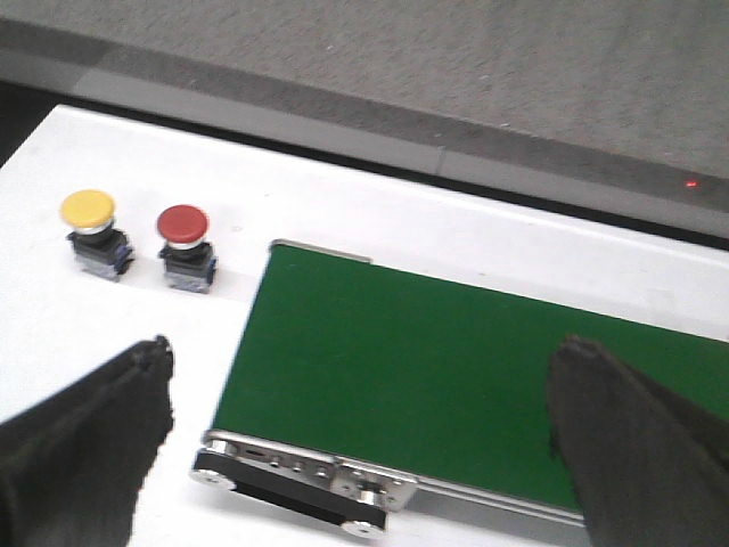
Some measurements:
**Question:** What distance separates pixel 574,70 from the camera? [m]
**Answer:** The depth is 0.564 m.

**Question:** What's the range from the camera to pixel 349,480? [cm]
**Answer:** It's 34.7 cm away.

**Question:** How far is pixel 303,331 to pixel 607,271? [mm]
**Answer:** approx 325 mm

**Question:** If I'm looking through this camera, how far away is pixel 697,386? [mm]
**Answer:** The depth is 397 mm.

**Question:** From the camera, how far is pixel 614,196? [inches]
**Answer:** It's about 22.4 in away.

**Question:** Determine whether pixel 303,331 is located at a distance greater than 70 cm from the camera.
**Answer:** no

